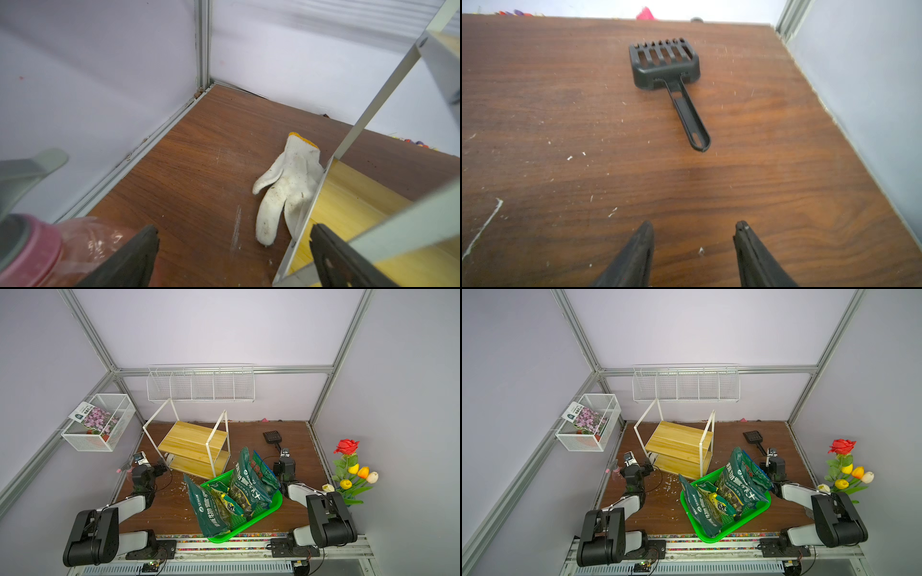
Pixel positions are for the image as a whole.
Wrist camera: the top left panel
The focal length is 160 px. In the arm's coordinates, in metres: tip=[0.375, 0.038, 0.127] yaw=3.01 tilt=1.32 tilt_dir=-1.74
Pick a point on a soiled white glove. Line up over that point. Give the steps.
Soiled white glove: at (288, 189)
Spot straight below the gripper: (218, 279)
Gap right in the picture ≈ 0.099 m
Gap up in the picture ≈ 0.100 m
Picture right, in the arm's axes = (cos(yaw), sin(yaw)) = (cos(3.01), sin(3.01)) = (-0.991, 0.131)
Picture up, in the arm's axes = (-sin(yaw), cos(yaw)) = (-0.131, -0.991)
Move = gap right × picture right + gap up × picture up = 0.099 × (-0.991, 0.131) + 0.100 × (-0.131, -0.991) = (-0.111, -0.086) m
Goal = tip + move = (0.375, 0.038) + (-0.111, -0.086) = (0.264, -0.048) m
Distance to move = √((-0.111)² + (-0.086)²) = 0.140 m
Lined up before moving (within 0.02 m)? 0.140 ≥ 0.02, so no
